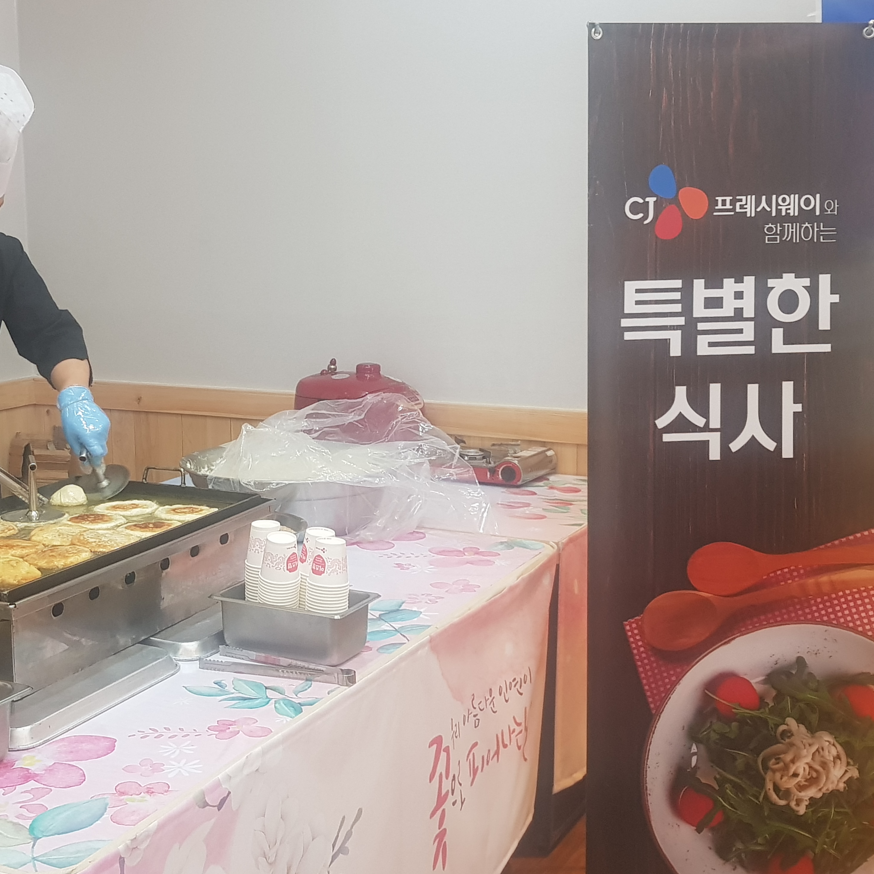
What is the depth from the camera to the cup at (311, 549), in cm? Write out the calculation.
Edge pixels: (333, 529), (300, 576)
True span across the line of sight: about 9.7 cm
Apparent span = sqrt((333 - 300)^2 + (576 - 529)^2) = 57 px
Focal length: about 900 px
Depth = focal length * true span / apparent span = 900 * 9.7 / 57 = 153.2 cm
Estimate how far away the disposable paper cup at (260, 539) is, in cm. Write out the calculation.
Edge pixels: (266, 519), (258, 567)
True span across the line of sight: about 8.5 cm
Apparent span = sqrt((266 - 258)^2 + (567 - 519)^2) = 49 px
Depth = focal length * true span / apparent span = 900 * 8.5 / 49 = 156.1 cm
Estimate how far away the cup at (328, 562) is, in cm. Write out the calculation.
Edge pixels: (328, 537), (328, 586)
True span across the line of sight: about 8.1 cm
Apparent span = 586 - 537 = 49 px
Depth = focal length * true span / apparent span = 900 * 8.1 / 49 = 148.8 cm
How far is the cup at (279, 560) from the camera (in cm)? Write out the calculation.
Edge pixels: (279, 531), (279, 583)
True span across the line of sight: about 8.6 cm
Apparent span = 583 - 531 = 52 px
Depth = focal length * true span / apparent span = 900 * 8.6 / 52 = 148.8 cm
